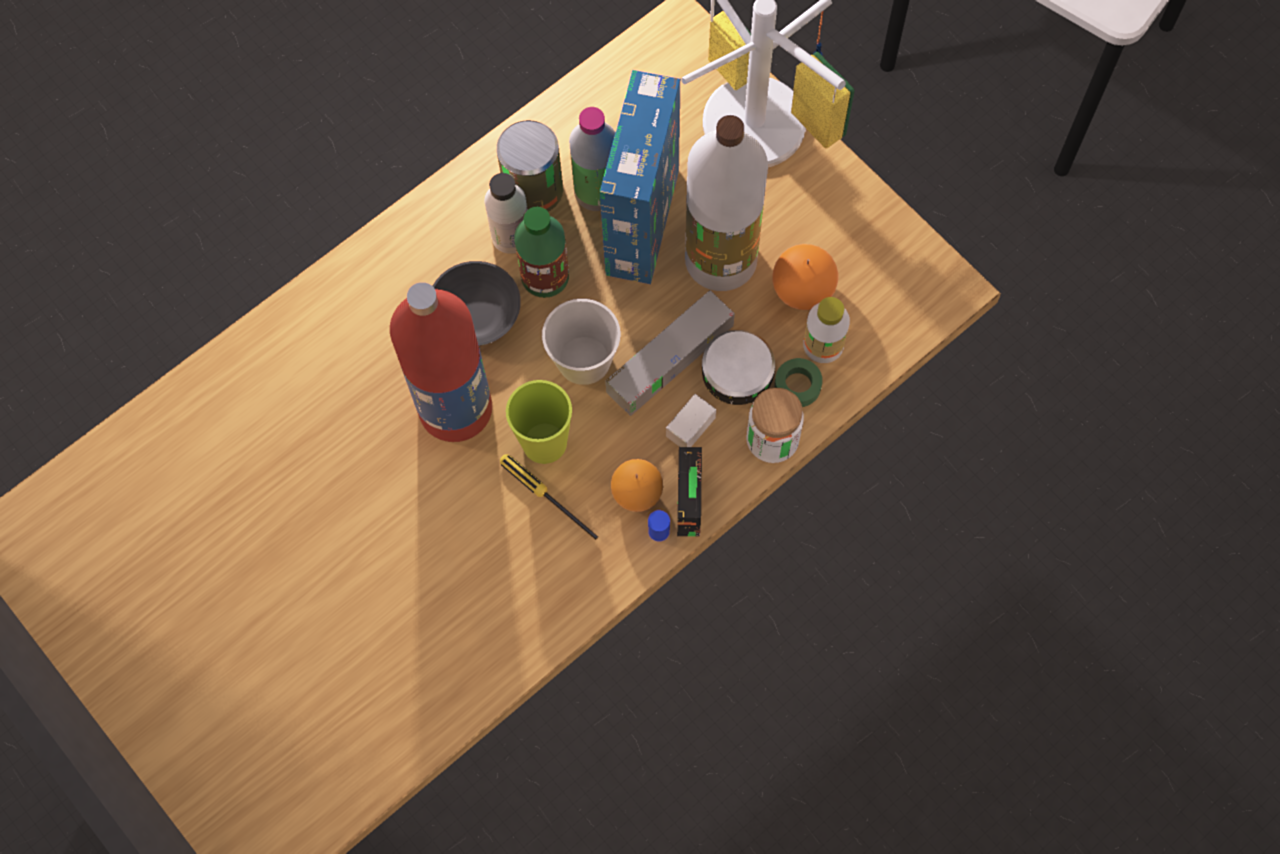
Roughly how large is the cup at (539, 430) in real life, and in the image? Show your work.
Actual span ≈ 9.5 cm
Edge pixels: (539, 380), (539, 462)
Apparent span = 462 − 380 = 82 px
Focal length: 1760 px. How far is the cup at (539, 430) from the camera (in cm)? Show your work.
Distance from the camera = focal length × actual span / apparent span = 1760 × 9.5 / 82 = 203.9 cm
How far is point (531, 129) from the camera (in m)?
2.081
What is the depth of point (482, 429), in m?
2.063
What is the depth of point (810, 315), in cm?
203.0
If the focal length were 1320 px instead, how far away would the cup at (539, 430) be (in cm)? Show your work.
Distance from the camera = focal length × actual span / apparent span = 1320 × 9.5 / 82 = 152.9 cm
